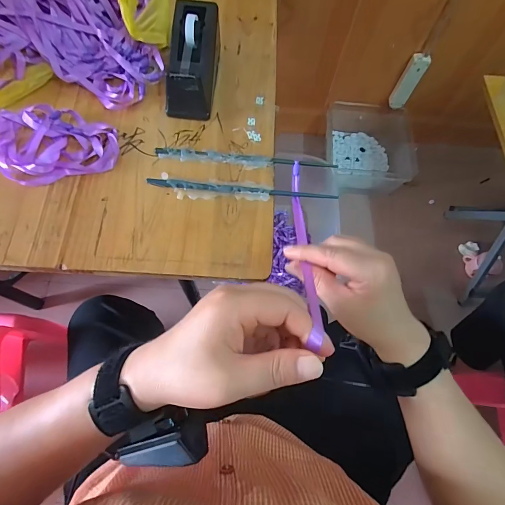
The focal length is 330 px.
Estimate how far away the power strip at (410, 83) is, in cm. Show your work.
Edges: (424, 53), (393, 109)
Physical size ≈ 21.2 cm
Size in the image = √((424 - 393)² + (109 - 53)²) = 64 px
Distance from the camera = focal length · physical size / size in the image = 330 · 21.2 / 64 = 109.3 cm
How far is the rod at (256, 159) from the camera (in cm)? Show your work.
Edges: (154, 150), (337, 167)
Physical size ≈ 23.8 cm
Size in the image = √((337 - 154)² + (167 - 150)²) = 184 px
Distance from the camera = focal length · physical size / size in the image = 330 · 23.8 / 184 = 42.7 cm
